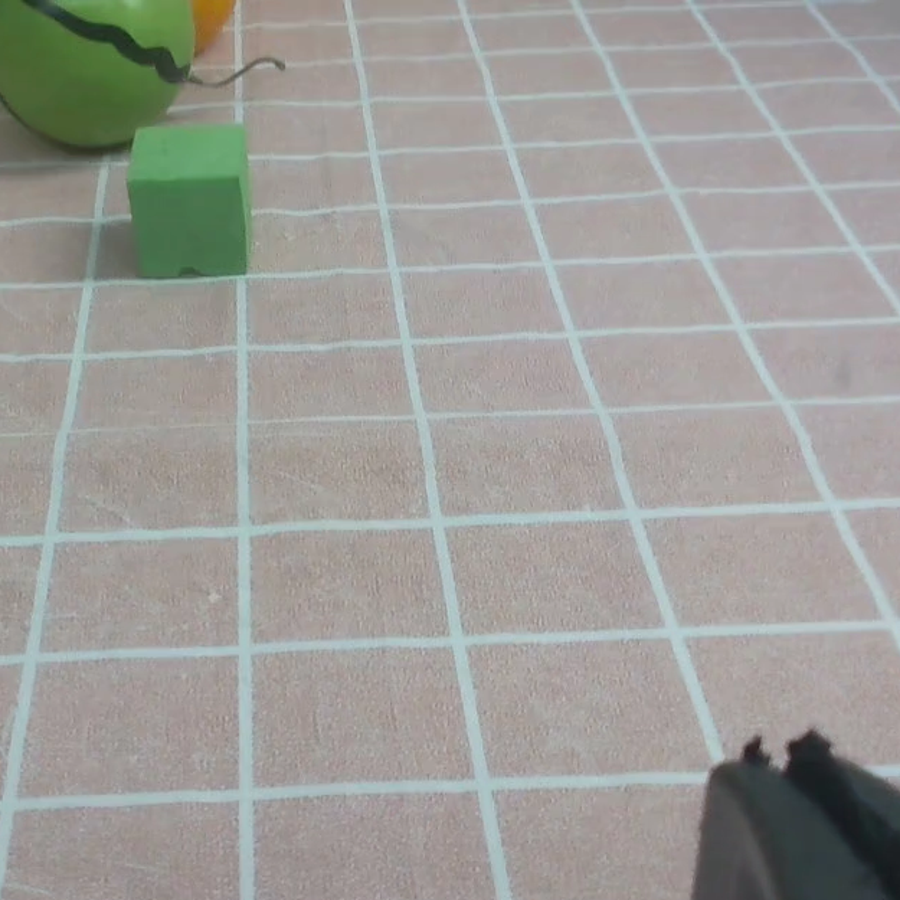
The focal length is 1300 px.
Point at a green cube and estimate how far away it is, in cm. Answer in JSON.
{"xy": [190, 177], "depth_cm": 38.8}
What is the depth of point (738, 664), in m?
0.286
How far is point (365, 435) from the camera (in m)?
0.349
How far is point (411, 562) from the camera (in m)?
0.314
